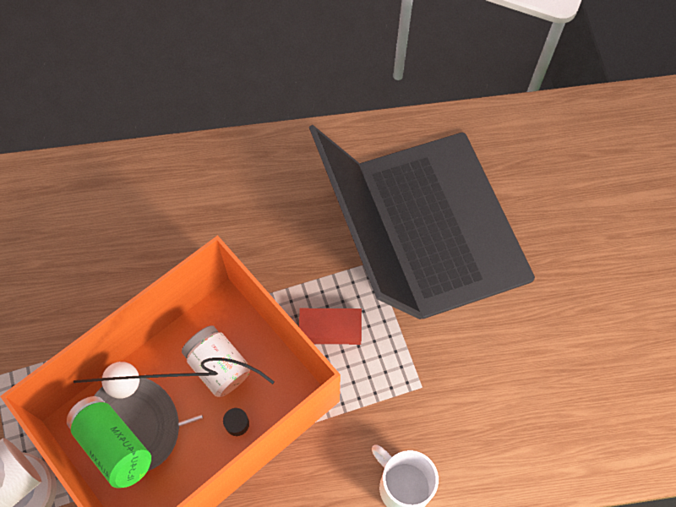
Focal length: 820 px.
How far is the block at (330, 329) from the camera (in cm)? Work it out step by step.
Physical span ≈ 6.0 cm
Endpoints: (330, 308), (330, 344)
Apparent span = 344 - 308 = 36 px
Depth = focal length × physical span / apparent span = 820 × 6.0 / 36 = 136.7 cm
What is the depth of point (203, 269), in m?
1.353
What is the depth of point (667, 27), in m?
2.072
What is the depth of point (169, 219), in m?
1.508
